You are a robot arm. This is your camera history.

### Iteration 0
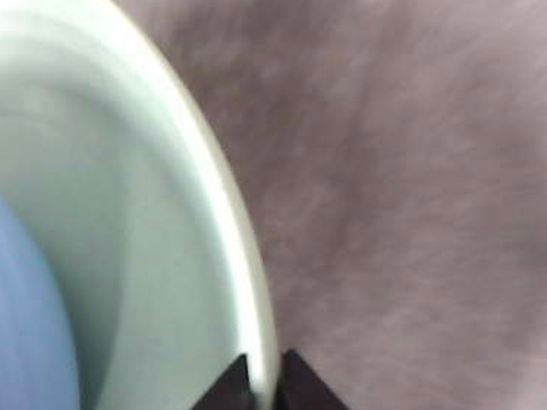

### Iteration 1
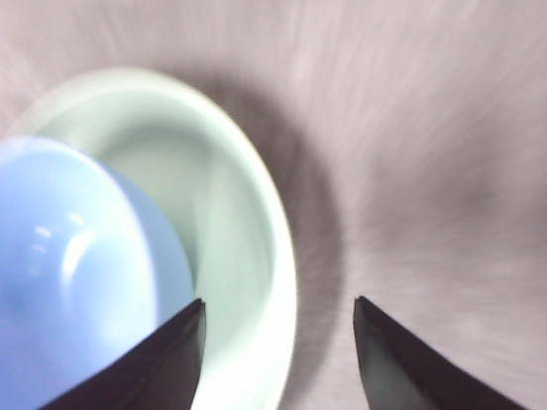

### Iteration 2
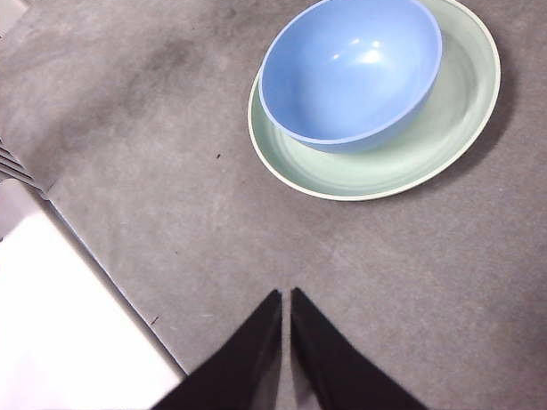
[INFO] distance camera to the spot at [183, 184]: 389 millimetres
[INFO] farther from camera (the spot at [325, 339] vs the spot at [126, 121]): the spot at [126, 121]
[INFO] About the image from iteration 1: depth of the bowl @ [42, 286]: 235 millimetres
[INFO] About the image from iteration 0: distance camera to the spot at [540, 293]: 183 millimetres
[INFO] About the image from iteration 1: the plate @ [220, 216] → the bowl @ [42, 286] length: 107 millimetres
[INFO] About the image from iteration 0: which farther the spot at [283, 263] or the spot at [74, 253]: the spot at [283, 263]
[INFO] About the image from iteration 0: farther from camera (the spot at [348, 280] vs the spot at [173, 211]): the spot at [348, 280]
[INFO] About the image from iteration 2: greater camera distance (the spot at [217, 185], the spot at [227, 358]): the spot at [217, 185]
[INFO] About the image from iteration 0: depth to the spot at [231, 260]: 116 millimetres
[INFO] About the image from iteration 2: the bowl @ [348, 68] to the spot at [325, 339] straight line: 307 millimetres
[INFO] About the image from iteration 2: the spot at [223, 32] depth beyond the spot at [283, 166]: 103 millimetres
